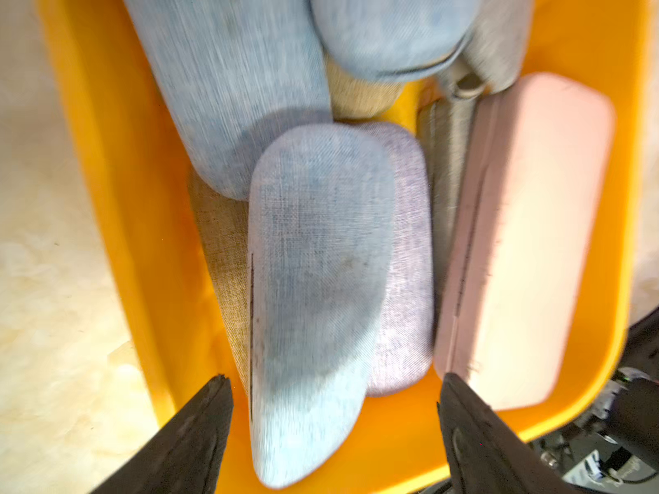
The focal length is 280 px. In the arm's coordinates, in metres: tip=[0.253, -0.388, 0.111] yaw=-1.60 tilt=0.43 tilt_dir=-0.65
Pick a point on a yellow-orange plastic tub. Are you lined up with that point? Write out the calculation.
Yellow-orange plastic tub: pixel (587, 45)
Spot straight below the gripper: (319, 369)
Offset right in the image ~ 0.165 m
Offset up in the image ~ 0.145 m
Image right, in the arm's axes = (cos(yaw), sin(yaw)) = (cos(-1.60), sin(-1.60)) = (-0.029, -1.000)
Image up, in the arm's axes = (-sin(yaw), cos(yaw)) = (1.000, -0.029)
Move = offset right * image right + offset up * image up = 0.165 * (-0.029, -1.000) + 0.145 * (1.000, -0.029) = (0.140, -0.169) m
Target = tip + move = (0.253, -0.388) + (0.140, -0.169) = (0.393, -0.557) m
Length of the move = sqrt(0.140**2 + (-0.169)**2) = 0.219 m
Lined up (within 0.02 m)? 0.219 >= 0.02, so no
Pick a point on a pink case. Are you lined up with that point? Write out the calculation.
Pink case: pixel (543, 126)
Spot straight below the gripper: (319, 369)
Offset right in the image ~ 0.115 m
Offset up in the image ~ 0.096 m
Image right, in the arm's axes = (cos(yaw), sin(yaw)) = (cos(-1.60), sin(-1.60)) = (-0.029, -1.000)
Image up, in the arm's axes = (-sin(yaw), cos(yaw)) = (1.000, -0.029)
Move = offset right * image right + offset up * image up = 0.115 * (-0.029, -1.000) + 0.096 * (1.000, -0.029) = (0.093, -0.118) m
Target = tip + move = (0.253, -0.388) + (0.093, -0.118) = (0.346, -0.506) m
Length of the move = sqrt(0.093**2 + (-0.118)**2) = 0.150 m
Lined up (within 0.02 m)? 0.150 >= 0.02, so no
